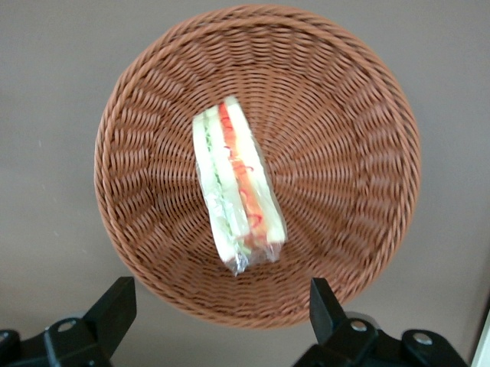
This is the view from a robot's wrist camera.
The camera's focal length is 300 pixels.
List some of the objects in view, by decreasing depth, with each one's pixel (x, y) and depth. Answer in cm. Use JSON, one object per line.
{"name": "brown wicker basket", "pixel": [337, 134], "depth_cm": 29.9}
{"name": "wrapped sandwich", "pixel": [248, 226], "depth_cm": 20.5}

